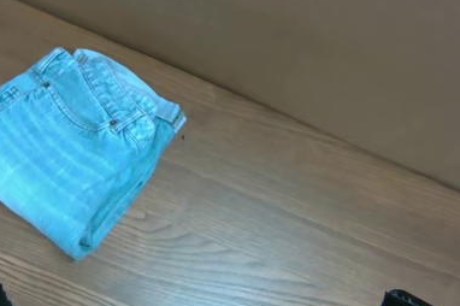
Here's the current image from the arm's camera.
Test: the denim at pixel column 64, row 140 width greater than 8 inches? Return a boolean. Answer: true
